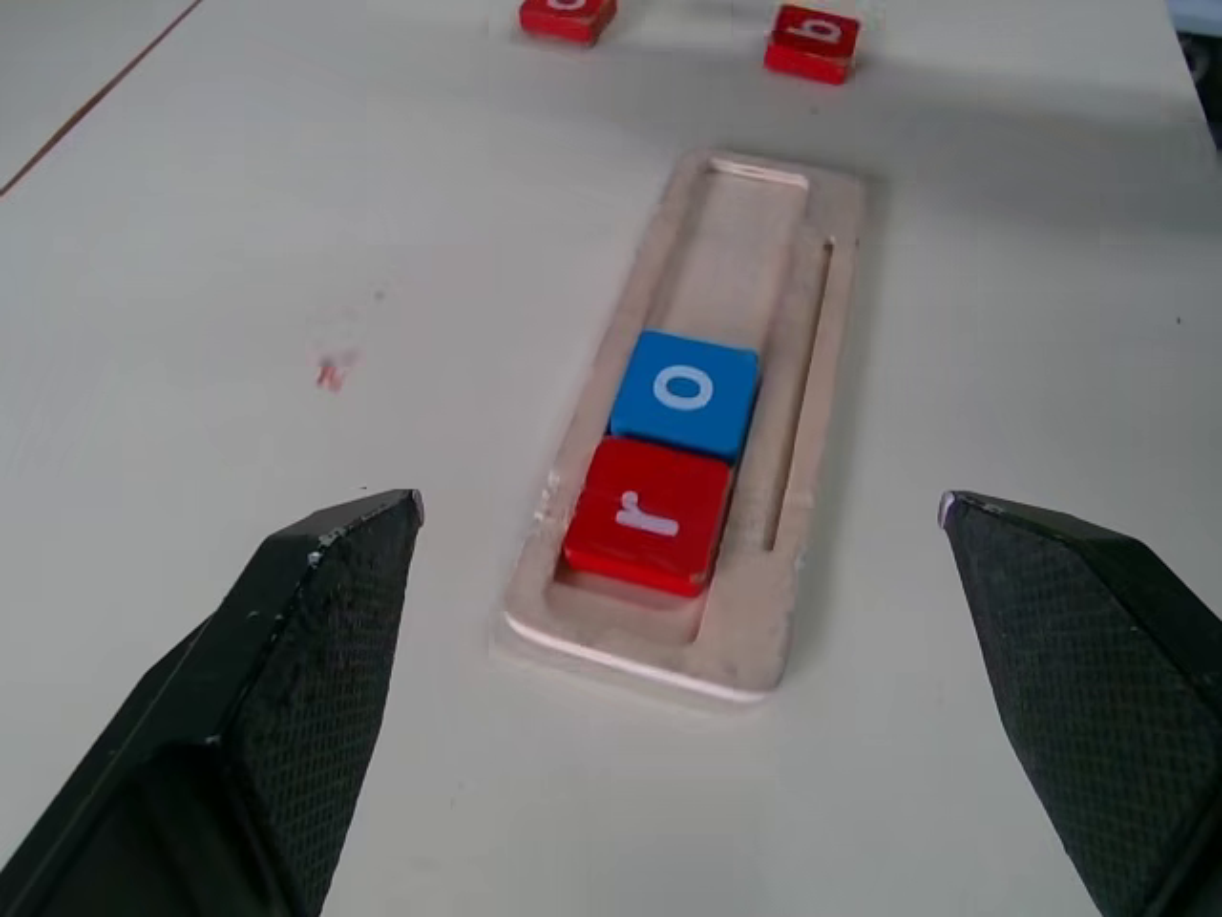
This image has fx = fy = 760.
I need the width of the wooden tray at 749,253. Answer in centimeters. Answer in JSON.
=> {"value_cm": 5.8}
